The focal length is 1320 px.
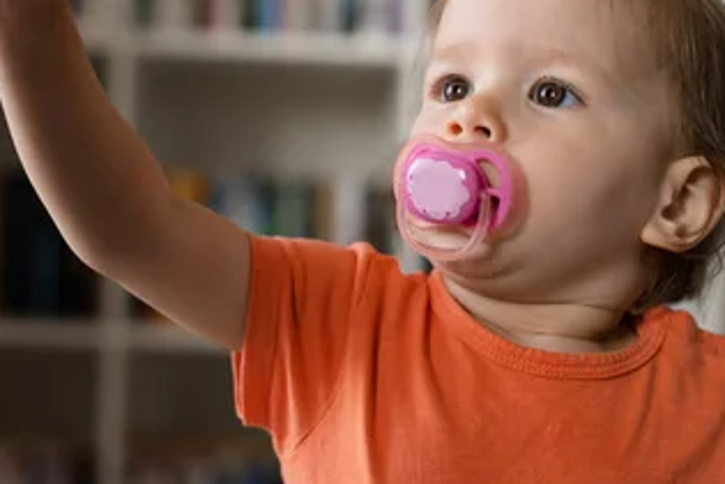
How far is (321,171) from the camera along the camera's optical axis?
2.66 m

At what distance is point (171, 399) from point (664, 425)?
197 centimetres

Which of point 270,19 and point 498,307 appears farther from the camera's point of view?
point 270,19

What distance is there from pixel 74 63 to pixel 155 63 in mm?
1659

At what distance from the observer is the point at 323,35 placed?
86.8 inches

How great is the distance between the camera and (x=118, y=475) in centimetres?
218

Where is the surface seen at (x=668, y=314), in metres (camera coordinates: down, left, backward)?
(0.05, -0.20, -0.87)

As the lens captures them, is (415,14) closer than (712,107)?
No

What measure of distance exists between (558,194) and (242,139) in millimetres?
1920

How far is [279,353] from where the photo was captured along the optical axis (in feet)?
2.61

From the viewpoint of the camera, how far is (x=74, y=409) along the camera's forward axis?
8.76ft

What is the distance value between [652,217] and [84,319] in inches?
60.5

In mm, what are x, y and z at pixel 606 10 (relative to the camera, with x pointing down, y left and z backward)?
(-140, -148, -804)

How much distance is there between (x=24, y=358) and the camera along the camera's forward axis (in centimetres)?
264

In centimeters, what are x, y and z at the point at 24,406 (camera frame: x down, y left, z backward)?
(33, 68, -265)

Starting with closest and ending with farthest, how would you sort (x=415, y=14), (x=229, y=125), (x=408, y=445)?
(x=408, y=445) → (x=415, y=14) → (x=229, y=125)

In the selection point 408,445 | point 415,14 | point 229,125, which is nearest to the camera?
point 408,445

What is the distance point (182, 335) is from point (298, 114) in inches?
25.7

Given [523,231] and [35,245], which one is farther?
[35,245]

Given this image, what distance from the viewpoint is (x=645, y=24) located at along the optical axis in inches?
32.1

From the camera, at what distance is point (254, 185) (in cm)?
225

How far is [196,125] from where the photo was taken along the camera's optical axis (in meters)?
2.64

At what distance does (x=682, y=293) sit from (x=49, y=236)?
148cm
